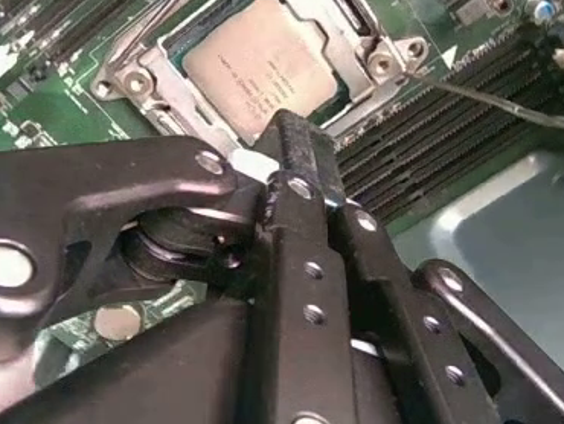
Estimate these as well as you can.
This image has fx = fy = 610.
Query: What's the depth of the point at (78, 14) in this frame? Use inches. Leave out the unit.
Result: 7.6
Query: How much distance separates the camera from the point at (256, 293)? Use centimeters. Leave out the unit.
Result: 9.0
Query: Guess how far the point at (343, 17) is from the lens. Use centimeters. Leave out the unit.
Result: 20.0
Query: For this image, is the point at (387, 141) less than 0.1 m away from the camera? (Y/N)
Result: N
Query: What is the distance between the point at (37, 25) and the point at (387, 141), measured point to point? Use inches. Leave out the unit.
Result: 5.2
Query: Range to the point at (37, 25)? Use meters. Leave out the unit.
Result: 0.193
